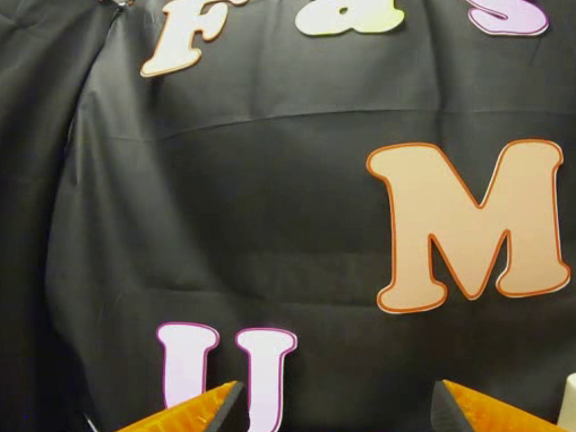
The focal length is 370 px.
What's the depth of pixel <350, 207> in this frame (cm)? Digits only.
59
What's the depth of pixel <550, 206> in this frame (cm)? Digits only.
49
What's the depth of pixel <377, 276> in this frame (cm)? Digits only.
56
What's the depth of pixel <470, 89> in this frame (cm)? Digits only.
57
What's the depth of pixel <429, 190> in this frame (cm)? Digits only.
55
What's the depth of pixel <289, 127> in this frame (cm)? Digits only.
64
